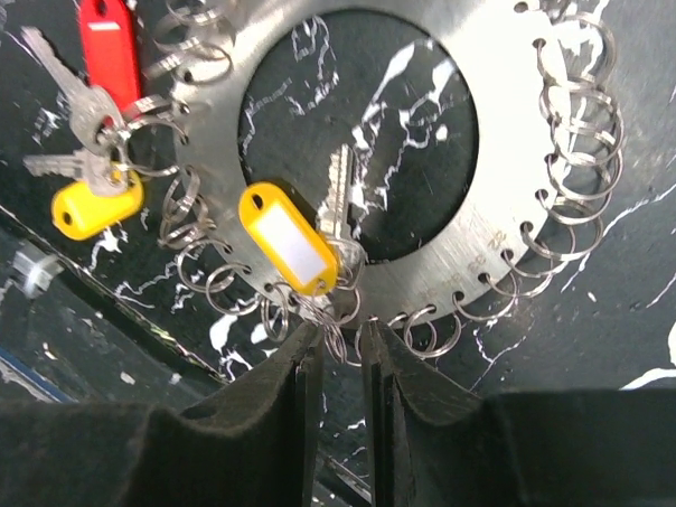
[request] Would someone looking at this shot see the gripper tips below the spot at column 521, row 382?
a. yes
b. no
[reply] b
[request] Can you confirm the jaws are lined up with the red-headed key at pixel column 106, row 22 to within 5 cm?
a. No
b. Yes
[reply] a
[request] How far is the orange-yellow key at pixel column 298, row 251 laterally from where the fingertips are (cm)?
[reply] 1.2 cm left
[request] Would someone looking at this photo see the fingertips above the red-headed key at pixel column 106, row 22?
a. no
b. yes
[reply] a
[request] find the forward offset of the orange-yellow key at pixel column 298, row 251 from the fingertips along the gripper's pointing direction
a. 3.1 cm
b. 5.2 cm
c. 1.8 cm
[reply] a
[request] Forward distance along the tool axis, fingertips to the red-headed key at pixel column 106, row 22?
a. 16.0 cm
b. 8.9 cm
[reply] b
